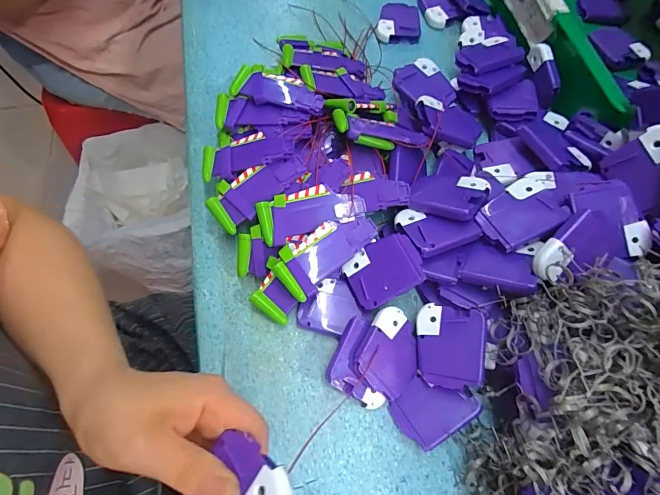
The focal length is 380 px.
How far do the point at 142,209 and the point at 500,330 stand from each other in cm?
76.0

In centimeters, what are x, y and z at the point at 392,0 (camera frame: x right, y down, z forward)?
(7.8, -30.8, 48.0)

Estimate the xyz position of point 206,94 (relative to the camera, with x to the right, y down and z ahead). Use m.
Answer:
(-0.138, -0.171, 0.424)

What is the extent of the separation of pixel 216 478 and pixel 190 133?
33.4cm

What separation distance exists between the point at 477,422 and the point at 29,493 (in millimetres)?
298

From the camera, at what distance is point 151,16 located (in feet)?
2.173

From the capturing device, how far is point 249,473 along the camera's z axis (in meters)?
0.199

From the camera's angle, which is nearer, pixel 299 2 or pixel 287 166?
pixel 287 166

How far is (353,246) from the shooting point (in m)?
0.320

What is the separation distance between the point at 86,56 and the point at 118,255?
0.354 m

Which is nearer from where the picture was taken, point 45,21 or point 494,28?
point 494,28

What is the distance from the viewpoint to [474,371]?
281mm

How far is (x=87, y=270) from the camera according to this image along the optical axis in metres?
0.303

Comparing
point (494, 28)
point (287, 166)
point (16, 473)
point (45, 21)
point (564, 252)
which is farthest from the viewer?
point (45, 21)

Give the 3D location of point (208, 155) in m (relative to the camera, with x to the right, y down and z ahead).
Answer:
(-0.112, -0.085, 0.347)

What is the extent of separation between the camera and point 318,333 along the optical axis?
326mm

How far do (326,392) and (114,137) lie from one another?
0.755m

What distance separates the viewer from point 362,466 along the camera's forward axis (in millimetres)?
288

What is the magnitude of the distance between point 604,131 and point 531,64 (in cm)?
11.1

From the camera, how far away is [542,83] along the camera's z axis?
401 mm

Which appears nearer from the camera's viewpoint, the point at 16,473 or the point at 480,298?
the point at 16,473

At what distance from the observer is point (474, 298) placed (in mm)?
305

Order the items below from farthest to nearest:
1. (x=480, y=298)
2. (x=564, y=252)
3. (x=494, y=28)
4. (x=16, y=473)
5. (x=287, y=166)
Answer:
(x=494, y=28) → (x=287, y=166) → (x=480, y=298) → (x=564, y=252) → (x=16, y=473)
